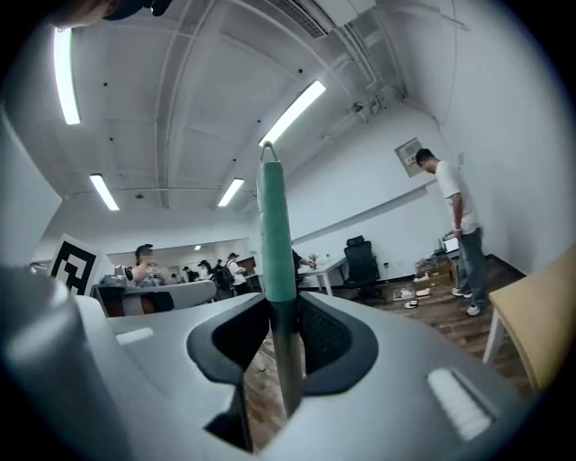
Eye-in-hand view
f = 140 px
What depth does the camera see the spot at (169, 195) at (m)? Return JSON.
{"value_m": 3.06}

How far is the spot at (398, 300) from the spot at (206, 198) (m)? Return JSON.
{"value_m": 5.12}

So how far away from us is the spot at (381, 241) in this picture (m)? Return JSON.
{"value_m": 2.22}

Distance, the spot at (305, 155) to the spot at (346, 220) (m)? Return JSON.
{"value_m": 1.72}

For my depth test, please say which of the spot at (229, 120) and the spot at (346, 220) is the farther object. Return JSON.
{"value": "spot at (346, 220)"}

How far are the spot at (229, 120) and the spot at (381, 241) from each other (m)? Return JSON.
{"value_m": 3.44}

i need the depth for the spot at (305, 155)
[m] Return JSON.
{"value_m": 2.92}

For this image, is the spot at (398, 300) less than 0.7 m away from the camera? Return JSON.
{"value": false}

